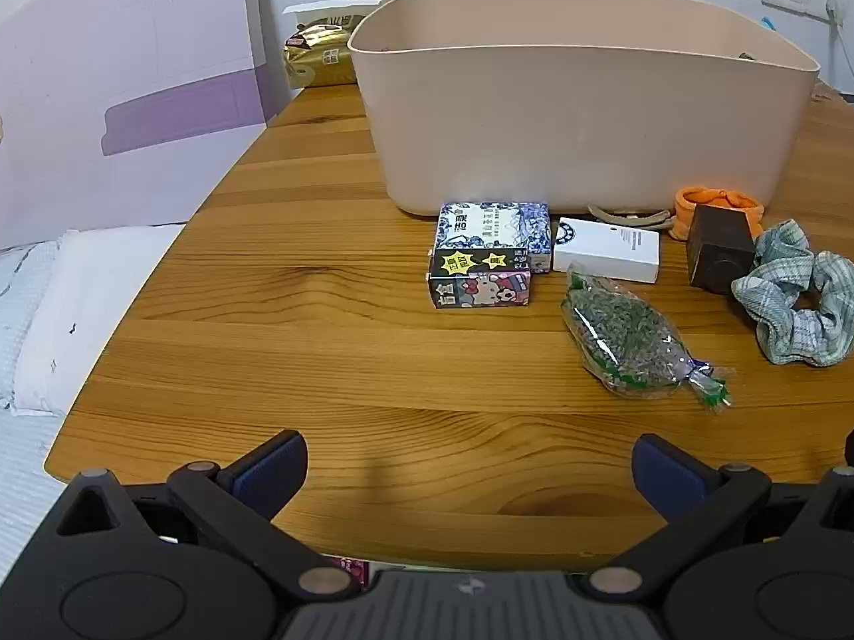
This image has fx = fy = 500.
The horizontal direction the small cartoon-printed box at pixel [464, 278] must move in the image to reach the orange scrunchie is right.
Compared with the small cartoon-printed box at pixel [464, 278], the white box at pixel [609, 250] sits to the right in the photo.
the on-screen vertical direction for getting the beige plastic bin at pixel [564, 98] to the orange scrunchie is down
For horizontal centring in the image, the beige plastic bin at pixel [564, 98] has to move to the left.
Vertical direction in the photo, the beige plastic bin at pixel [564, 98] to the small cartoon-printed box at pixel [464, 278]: down.
